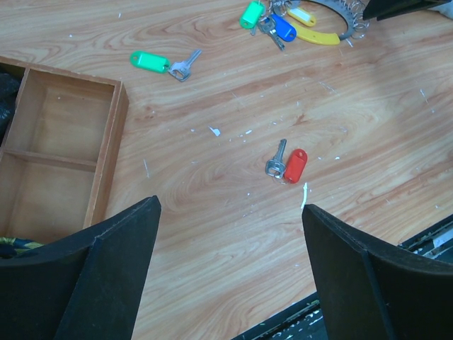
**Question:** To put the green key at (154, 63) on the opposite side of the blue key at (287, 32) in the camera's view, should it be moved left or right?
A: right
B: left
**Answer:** A

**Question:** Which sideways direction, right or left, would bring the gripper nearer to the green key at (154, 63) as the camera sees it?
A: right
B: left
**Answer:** B

